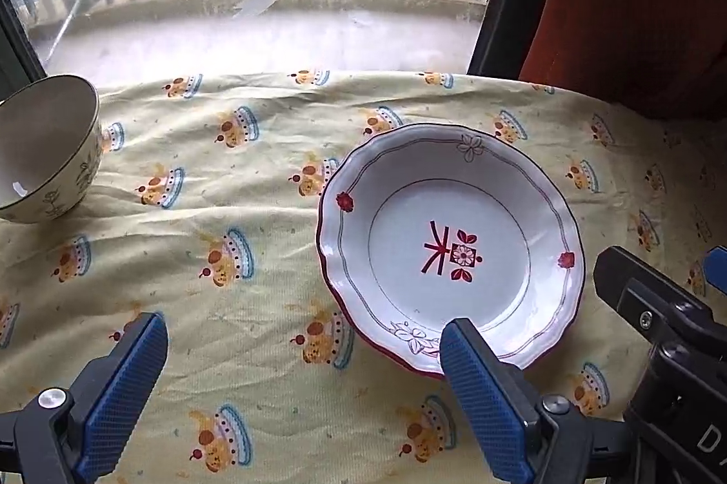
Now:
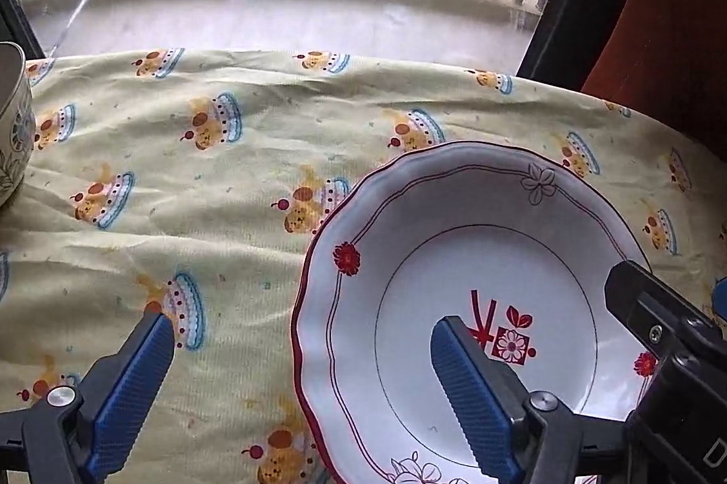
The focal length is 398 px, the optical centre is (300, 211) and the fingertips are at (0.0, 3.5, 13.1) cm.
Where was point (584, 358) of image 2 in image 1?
[520, 262]
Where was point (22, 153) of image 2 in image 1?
[98, 157]
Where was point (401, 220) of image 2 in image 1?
[377, 178]
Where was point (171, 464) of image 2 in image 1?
[241, 360]
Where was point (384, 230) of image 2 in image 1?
[366, 186]
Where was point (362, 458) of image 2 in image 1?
[373, 321]
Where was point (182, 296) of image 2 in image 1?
[235, 244]
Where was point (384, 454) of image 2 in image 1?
[386, 320]
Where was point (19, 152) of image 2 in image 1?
[97, 156]
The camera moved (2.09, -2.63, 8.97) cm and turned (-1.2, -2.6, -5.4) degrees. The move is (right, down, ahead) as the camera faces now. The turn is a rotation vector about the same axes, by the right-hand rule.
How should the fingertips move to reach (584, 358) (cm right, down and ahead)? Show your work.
Match in image 1: (520, 262)
Lens distortion: too large to triangulate
Estimated depth ≈ 14.6 cm
Right of the camera ≈ 13.7 cm
Down from the camera ≈ 7.1 cm
From the fingertips = (right, down, depth) - fingertips = (13.7, 7.1, 14.6) - (0.0, 3.5, 13.1) = (13.7, 3.6, 1.5) cm
Is that point where the fingertips would close? no
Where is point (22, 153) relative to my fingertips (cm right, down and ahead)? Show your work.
Match in image 1: (98, 157)
Lens distortion: too large to triangulate
Estimated depth ≈ 17.6 cm
Right of the camera ≈ -15.1 cm
Down from the camera ≈ -3.2 cm
From the fingertips = (right, down, depth) - fingertips = (-15.1, -3.2, 17.6) - (0.0, 3.5, 13.1) = (-15.1, -6.7, 4.5) cm
Is that point where the fingertips would close? no
